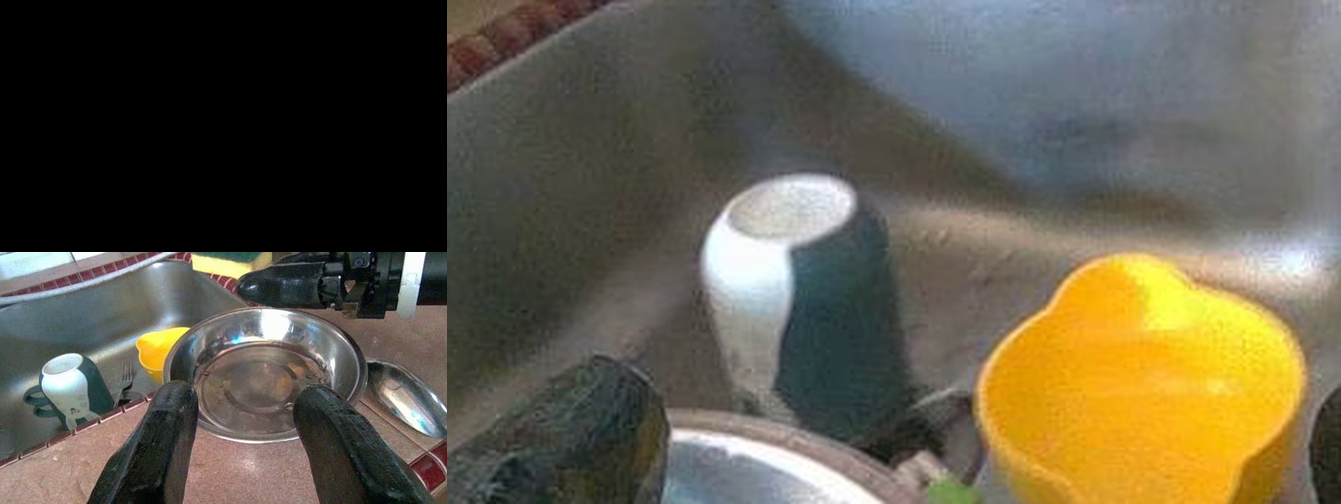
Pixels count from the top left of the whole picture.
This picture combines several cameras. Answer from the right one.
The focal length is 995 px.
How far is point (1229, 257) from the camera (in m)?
0.423
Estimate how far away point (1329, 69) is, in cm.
35.2
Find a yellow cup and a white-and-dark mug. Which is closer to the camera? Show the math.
Yellow cup: pixel (1140, 394), depth ~ 34.8 cm
White-and-dark mug: pixel (796, 298), depth ~ 38.4 cm
Compare the depths: 34.8 < 38.4
Closer to the camera: yellow cup
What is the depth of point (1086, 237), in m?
0.460
